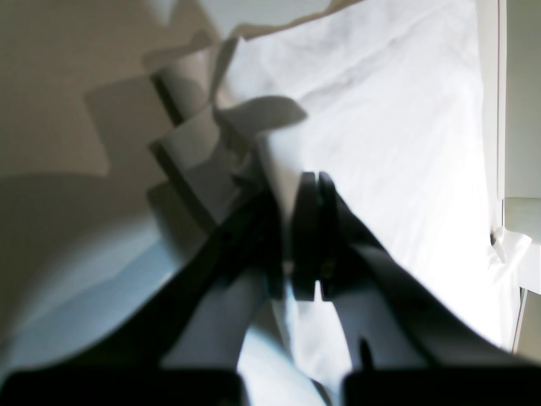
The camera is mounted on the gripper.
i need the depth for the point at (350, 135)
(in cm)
20.8 cm
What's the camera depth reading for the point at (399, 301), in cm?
6.0 cm
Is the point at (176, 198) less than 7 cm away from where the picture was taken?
No
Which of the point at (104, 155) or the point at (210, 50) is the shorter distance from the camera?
The point at (104, 155)
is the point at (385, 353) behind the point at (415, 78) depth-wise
No
